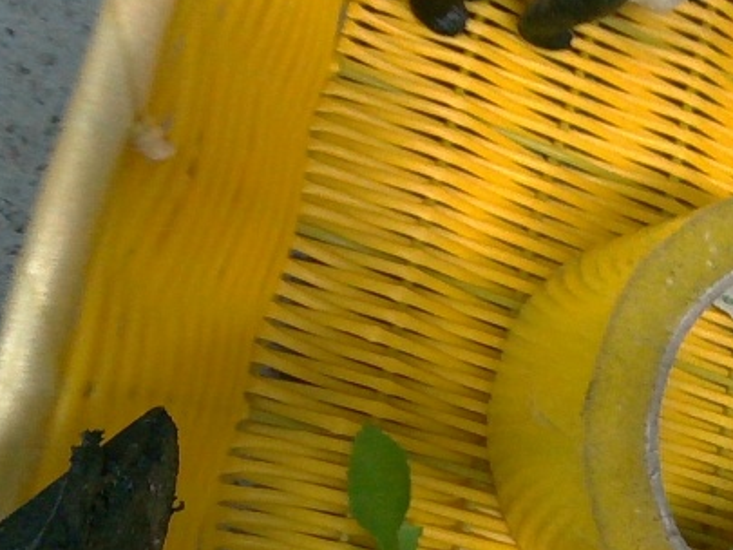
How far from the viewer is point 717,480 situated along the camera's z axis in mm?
195

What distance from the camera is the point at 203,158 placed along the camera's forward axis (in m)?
0.14

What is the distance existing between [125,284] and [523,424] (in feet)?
0.30

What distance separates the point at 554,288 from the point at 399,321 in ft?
0.13

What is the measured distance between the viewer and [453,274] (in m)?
0.19

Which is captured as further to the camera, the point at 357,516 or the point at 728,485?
the point at 728,485

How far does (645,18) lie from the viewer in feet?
0.70

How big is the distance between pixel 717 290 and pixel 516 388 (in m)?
0.05

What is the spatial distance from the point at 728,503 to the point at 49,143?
20.2cm

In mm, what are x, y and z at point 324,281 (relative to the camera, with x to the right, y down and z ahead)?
(-10, 2, 179)

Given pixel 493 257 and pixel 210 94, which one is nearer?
pixel 210 94

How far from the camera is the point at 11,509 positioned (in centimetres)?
10.2

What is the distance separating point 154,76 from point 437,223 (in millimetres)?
89

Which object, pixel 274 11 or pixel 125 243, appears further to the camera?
pixel 274 11

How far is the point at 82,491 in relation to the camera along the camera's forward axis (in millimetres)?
80

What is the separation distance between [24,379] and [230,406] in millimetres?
62

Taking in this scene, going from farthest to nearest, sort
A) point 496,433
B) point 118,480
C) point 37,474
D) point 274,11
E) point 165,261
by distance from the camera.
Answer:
point 496,433 → point 274,11 → point 165,261 → point 37,474 → point 118,480

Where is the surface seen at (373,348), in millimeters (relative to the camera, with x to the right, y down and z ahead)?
(2, 18, 180)

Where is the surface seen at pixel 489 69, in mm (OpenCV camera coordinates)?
(34, -56, 198)

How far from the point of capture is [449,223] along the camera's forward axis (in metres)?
0.19

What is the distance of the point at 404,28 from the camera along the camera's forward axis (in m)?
0.20

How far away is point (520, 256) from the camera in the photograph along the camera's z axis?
197mm

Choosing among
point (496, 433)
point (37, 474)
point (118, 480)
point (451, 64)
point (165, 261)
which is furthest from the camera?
point (451, 64)
